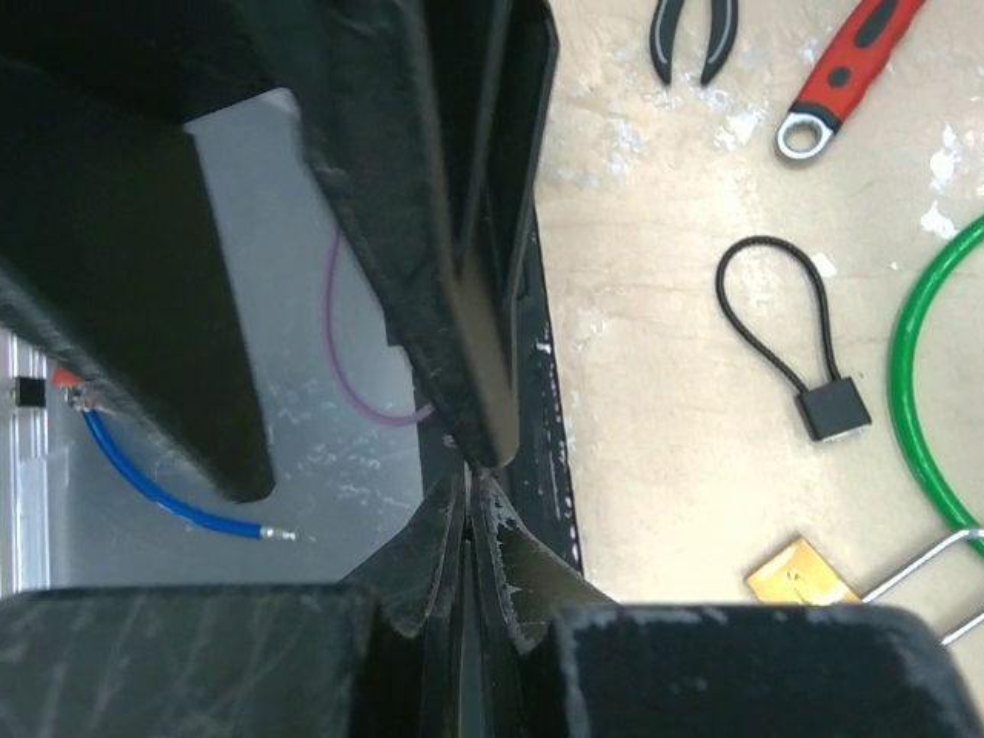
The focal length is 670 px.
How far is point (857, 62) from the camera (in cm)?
41.3
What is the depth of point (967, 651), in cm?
38.0
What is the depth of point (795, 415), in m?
0.423
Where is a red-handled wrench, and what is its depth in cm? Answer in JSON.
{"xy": [866, 39], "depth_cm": 41.3}
